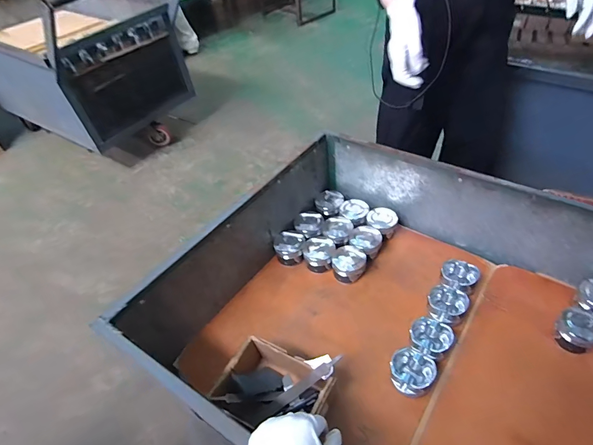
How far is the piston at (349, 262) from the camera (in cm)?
91.9
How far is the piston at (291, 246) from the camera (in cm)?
96.5
